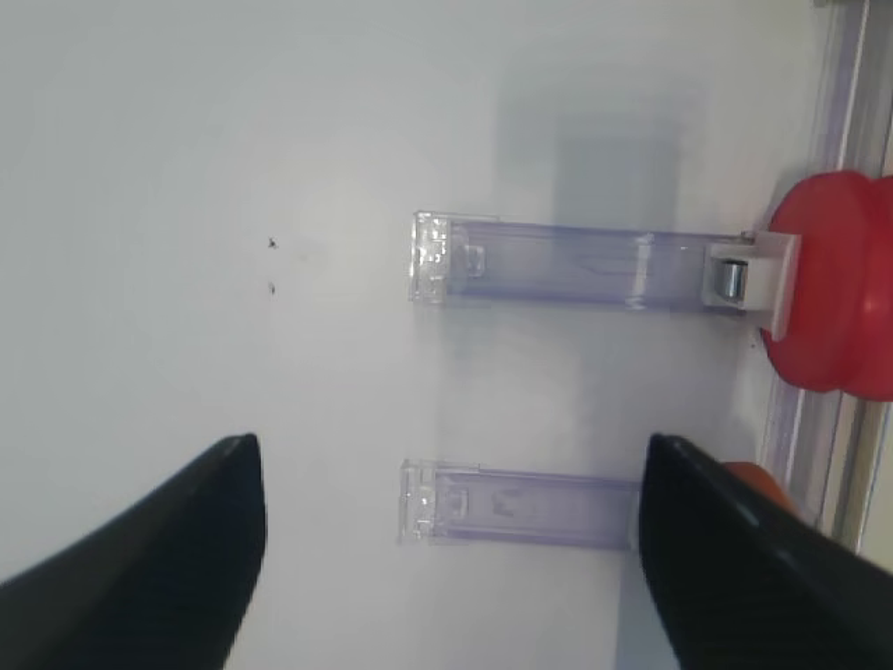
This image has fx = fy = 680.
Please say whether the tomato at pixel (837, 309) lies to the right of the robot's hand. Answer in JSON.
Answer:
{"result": true}
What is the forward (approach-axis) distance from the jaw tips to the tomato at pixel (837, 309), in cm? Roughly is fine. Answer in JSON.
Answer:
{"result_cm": 11}
